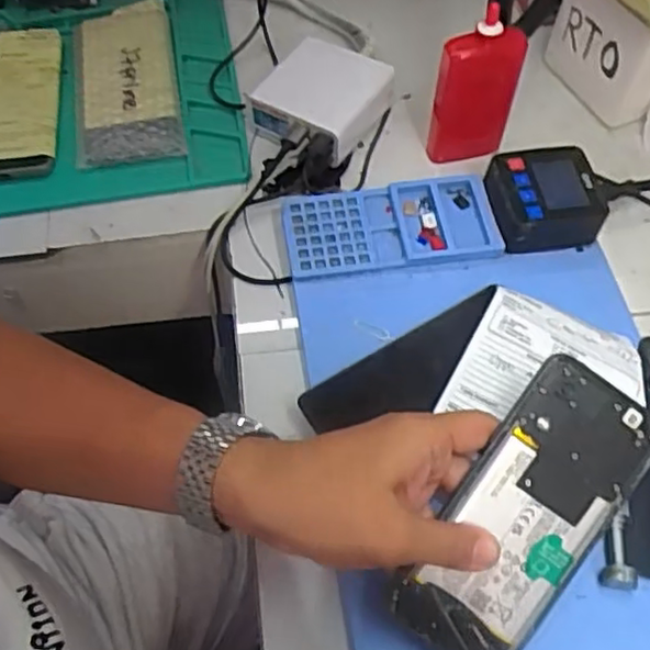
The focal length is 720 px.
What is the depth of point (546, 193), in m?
0.502
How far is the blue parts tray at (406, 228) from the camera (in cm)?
52.4
